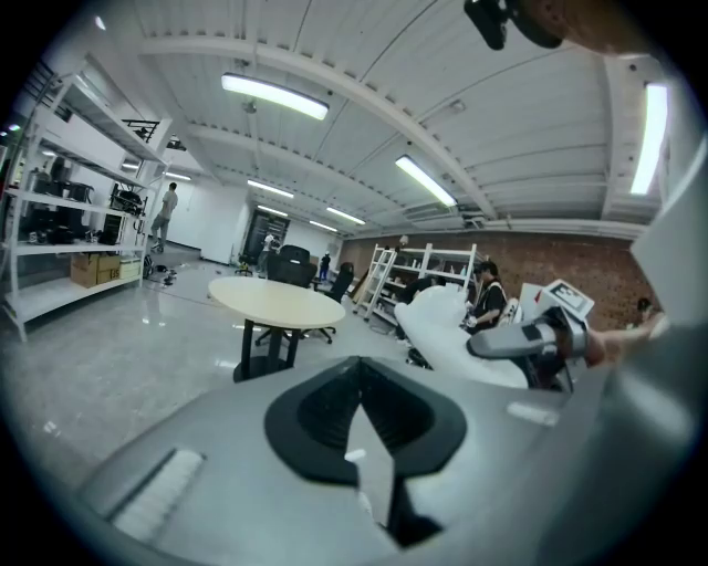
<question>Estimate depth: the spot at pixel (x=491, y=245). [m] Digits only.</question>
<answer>2.48</answer>
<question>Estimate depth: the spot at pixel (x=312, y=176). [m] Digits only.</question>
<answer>3.19</answer>
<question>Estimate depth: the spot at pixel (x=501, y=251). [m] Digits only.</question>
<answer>2.31</answer>
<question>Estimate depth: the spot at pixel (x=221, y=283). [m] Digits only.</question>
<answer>0.90</answer>
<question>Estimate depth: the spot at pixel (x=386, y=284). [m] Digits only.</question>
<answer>4.19</answer>
